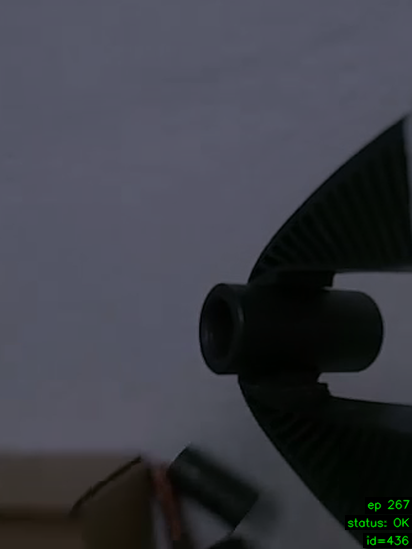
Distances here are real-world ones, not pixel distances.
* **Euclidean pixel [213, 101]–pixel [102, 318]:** 10.5 cm.
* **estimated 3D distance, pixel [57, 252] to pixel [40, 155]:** 4.6 cm.
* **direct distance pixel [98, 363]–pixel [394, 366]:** 12.7 cm.
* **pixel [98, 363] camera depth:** 25.3 cm.
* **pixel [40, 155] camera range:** 26.0 cm.
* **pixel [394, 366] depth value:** 20.9 cm.
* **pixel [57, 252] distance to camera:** 25.9 cm.
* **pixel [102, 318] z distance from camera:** 25.1 cm.
